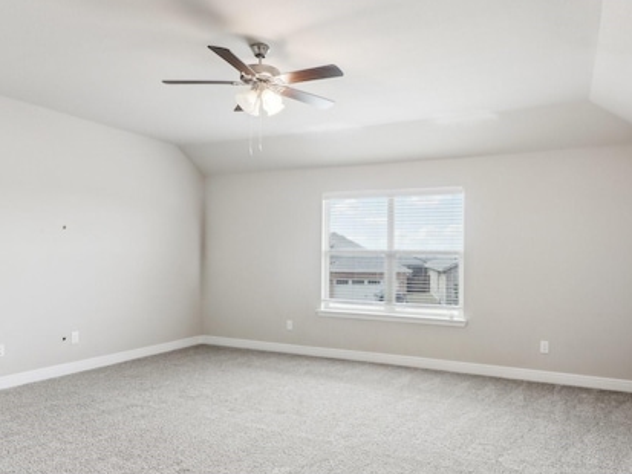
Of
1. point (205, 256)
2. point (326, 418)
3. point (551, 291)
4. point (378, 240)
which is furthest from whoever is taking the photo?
point (205, 256)

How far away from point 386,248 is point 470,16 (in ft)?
10.6

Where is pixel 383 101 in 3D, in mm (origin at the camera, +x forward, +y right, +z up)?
(4060, 592, 1155)

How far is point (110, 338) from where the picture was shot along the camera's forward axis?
5.52 m

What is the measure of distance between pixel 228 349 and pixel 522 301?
3.70 m

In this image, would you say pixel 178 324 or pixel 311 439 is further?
pixel 178 324

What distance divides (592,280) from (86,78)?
4735 millimetres

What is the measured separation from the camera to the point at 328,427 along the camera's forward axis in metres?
3.43

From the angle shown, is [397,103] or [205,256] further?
[205,256]

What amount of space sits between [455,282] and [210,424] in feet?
9.42

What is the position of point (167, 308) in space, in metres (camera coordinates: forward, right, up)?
(6.18, -1.82, -0.91)

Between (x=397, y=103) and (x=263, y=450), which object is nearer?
(x=263, y=450)

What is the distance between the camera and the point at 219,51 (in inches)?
104

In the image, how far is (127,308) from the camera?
18.7 feet

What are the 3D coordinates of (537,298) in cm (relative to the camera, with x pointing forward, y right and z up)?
(448, 224, -62)

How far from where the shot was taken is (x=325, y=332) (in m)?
5.75

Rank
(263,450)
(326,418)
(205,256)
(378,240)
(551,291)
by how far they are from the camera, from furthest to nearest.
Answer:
1. (205,256)
2. (378,240)
3. (551,291)
4. (326,418)
5. (263,450)

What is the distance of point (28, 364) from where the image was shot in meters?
4.83

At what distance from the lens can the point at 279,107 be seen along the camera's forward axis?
3175mm

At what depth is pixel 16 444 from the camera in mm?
3270

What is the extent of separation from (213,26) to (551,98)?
264cm

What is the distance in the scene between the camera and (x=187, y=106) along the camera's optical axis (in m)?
4.59

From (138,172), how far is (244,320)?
222cm
